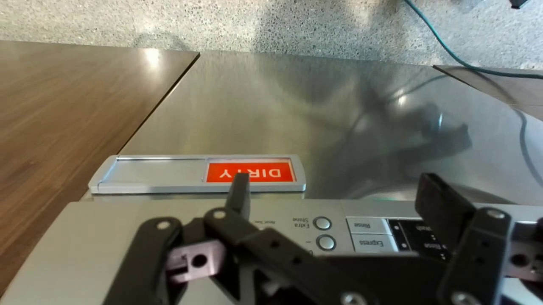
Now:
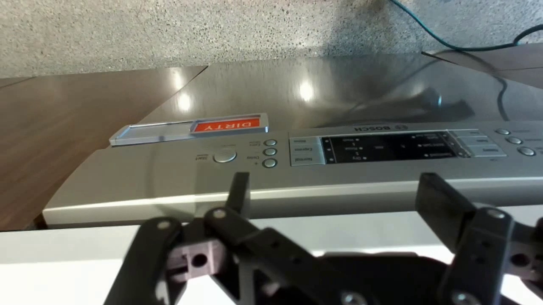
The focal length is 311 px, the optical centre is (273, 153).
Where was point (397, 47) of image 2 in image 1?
[406, 55]
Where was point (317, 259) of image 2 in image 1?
on the gripper
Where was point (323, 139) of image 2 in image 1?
[391, 223]
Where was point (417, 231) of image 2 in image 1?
out of view
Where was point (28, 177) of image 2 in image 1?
out of view
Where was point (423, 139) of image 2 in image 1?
hidden
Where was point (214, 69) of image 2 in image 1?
[206, 57]
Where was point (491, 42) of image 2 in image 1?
[500, 62]
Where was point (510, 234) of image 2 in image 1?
on the gripper
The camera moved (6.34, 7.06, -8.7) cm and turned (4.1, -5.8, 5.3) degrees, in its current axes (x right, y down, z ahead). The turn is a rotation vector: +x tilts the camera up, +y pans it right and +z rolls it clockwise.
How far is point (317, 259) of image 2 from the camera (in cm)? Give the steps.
Match in image 1: it moves with the camera, so can't triangulate
Depth: about 8.5 cm
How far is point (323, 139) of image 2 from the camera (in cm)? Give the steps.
Match in image 1: (391, 223)
Lens distortion: small
Corrected for the turn = (391, 223) rotated by (-4.1, 5.8, -5.3) degrees = (439, 237)
Shift in x = 439 - 323 = 116 px
Pixels from centre = 439 - 273 = 166 px
Depth = (focal length * move right - pixels from centre * move ahead) / shift = (311 * 6.34 - 166 * (-8.7)) / 116 = (1971.74 - (-1444.2)) / 116 = 3415.94 / 116 = 29.4 cm
